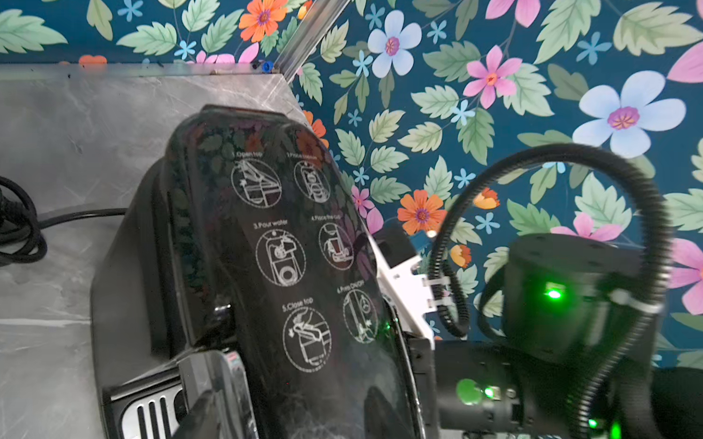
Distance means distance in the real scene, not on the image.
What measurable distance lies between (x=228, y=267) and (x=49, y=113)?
33.8 centimetres

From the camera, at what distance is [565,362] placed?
205 mm

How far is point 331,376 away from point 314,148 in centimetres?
10.3

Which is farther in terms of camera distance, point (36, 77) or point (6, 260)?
point (36, 77)

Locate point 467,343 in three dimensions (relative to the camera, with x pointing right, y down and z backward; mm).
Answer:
(75, 78, -227)

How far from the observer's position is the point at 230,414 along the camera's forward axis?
0.336 ft

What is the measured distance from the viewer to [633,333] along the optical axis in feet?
0.59

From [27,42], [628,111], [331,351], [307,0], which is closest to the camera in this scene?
[331,351]

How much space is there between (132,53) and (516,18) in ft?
1.62

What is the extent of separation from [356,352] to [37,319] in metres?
0.28

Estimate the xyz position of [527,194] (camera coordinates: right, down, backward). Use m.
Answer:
(0.247, -0.033, -0.510)

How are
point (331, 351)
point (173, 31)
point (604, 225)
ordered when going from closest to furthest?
1. point (331, 351)
2. point (173, 31)
3. point (604, 225)

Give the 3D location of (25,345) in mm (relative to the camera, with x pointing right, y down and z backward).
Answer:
(-258, 94, -208)

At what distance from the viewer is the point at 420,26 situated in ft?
1.65

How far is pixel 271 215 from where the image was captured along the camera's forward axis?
13.1 cm

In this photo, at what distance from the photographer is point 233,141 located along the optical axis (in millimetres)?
133

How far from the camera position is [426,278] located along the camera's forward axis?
0.25m

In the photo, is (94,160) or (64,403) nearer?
(64,403)

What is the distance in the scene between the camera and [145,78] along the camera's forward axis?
37.8 cm

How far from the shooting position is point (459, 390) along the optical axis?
8.14 inches

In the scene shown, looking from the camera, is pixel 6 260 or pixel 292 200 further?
pixel 6 260

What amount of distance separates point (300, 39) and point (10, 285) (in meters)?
0.54

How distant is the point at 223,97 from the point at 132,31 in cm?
13.3
